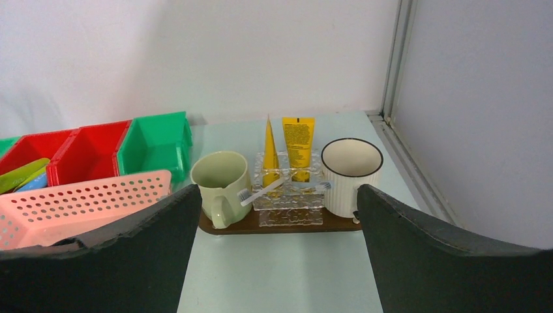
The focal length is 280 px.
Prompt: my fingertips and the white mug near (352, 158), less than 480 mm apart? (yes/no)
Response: Yes

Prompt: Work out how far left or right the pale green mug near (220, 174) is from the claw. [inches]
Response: Close to 3.8 in to the left.

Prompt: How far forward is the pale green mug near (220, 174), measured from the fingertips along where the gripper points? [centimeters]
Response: The pale green mug near (220, 174): 19.3 cm.

